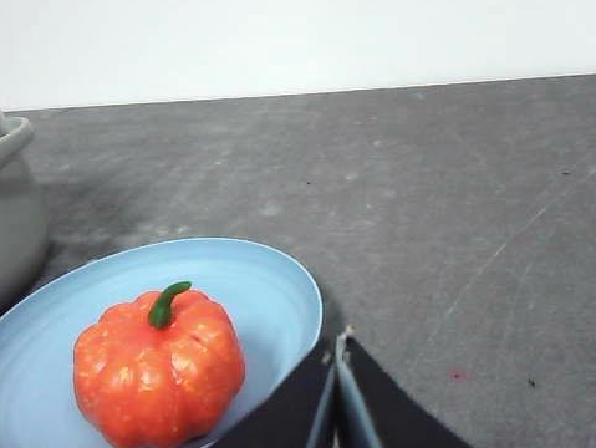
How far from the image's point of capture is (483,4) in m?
0.683

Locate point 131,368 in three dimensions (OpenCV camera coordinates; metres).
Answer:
(-0.073, 0.064, 0.250)

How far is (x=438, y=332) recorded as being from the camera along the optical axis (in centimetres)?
32.0

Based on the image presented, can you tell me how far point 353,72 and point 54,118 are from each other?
0.423 metres

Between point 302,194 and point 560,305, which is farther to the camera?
point 302,194

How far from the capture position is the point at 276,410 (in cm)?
9.1

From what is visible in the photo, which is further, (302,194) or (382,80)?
(382,80)

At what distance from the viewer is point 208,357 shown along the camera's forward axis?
25.8 centimetres

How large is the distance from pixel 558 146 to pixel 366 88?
30.8 centimetres

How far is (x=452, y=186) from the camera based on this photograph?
1.560ft

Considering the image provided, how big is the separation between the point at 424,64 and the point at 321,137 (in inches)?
8.33

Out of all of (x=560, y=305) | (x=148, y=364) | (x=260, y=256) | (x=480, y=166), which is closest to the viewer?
(x=148, y=364)

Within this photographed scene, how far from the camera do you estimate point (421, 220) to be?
17.03 inches

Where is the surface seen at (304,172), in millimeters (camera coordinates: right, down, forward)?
(6, -50, 546)

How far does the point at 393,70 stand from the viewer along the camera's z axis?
29.32 inches

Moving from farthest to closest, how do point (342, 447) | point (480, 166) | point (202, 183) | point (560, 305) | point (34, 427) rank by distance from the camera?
point (202, 183) > point (480, 166) > point (560, 305) > point (34, 427) > point (342, 447)

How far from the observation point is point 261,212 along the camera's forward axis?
1.590 feet

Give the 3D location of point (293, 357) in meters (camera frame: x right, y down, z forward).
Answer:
(-0.003, 0.075, 0.312)

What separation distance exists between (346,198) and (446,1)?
1.158 ft

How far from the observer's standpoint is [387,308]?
34.7 centimetres

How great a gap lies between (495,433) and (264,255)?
0.615ft

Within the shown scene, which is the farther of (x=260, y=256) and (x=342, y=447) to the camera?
(x=260, y=256)

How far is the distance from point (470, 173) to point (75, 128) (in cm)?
52.5
